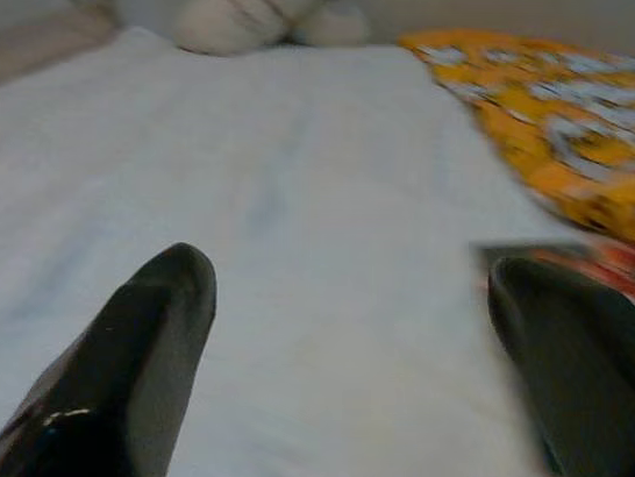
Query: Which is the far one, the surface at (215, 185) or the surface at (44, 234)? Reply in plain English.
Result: The farther one is the surface at (215, 185).
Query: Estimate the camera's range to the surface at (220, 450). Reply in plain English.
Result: The camera is 24.9 centimeters from the surface at (220, 450).
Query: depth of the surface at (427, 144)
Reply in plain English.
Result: Depth: 60.0 centimeters.
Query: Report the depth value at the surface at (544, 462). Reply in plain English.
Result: Roughly 24.5 centimeters.
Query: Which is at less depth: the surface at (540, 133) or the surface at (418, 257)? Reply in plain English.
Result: The surface at (418, 257), it seems.
